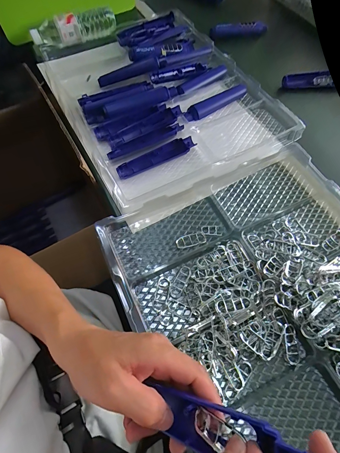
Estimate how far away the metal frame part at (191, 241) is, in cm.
43.0
